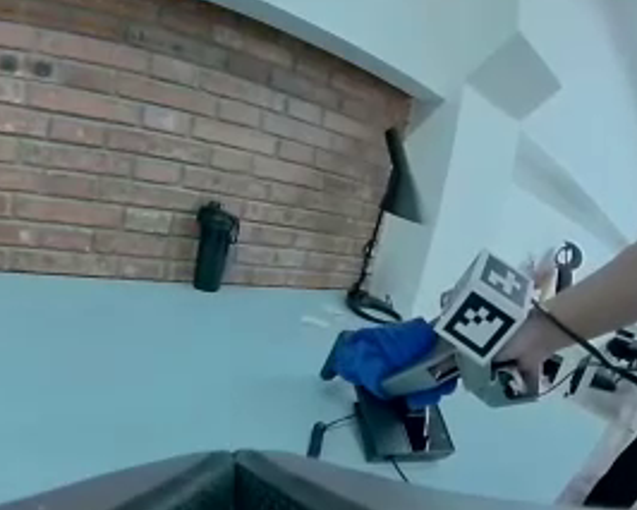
Judging by eye, the surface at (x=360, y=3) is seventy-eight centimetres from the camera.
The range from the camera to the surface at (x=264, y=508) is eight centimetres.
In the depth comparison of the surface at (x=85, y=164) and the surface at (x=458, y=140), the closer one is the surface at (x=85, y=164).
In the real scene, the surface at (x=56, y=199) and the surface at (x=85, y=164) are separated by ten centimetres, point to point.
The distance from the camera to the surface at (x=537, y=183) comes out to one hundred seventy-six centimetres.
The surface at (x=56, y=199) appears at a camera distance of sixty-two centimetres.
The image puts the surface at (x=144, y=334) at a depth of fifty-four centimetres.
